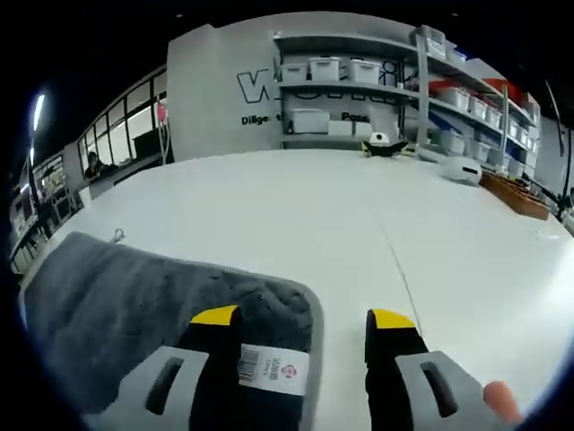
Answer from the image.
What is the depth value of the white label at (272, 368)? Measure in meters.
0.090 metres
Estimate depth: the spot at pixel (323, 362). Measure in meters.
0.095 metres
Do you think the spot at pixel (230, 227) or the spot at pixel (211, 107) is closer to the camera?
The spot at pixel (230, 227)
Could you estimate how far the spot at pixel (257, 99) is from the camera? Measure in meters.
1.987 metres
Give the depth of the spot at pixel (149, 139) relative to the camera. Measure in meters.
2.540 metres
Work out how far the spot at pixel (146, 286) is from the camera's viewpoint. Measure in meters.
0.141 metres
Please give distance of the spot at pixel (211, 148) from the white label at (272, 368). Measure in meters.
2.802 metres
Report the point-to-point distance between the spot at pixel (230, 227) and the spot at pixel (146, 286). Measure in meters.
0.134 metres
